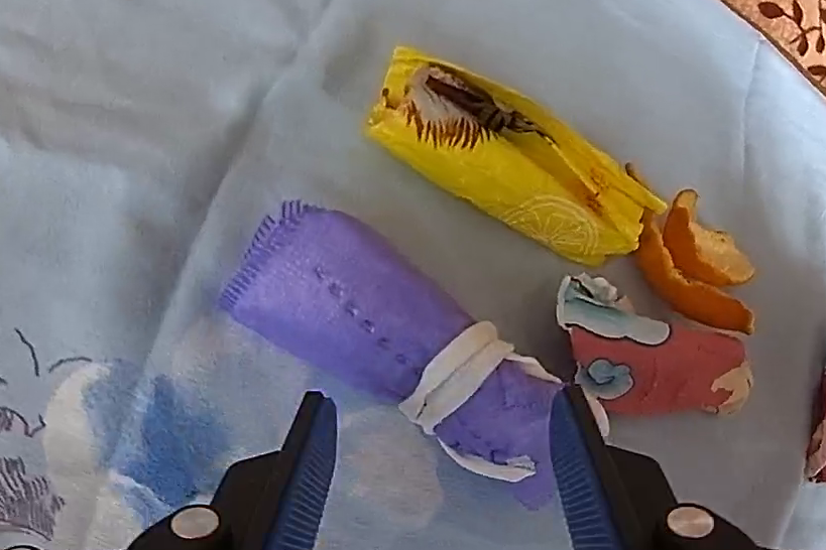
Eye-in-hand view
Please estimate the real-world length of the yellow wrapper, taking its longest visible dimension. (in centimeters) Format: JSON

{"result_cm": 8.8}

Before I pick it up, is the yellow wrapper wider than 2 centimetres? Format: JSON

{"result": true}

What is the distance between the camera and the purple cloth? (in centimeters) Format: JSON

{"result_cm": 12.9}

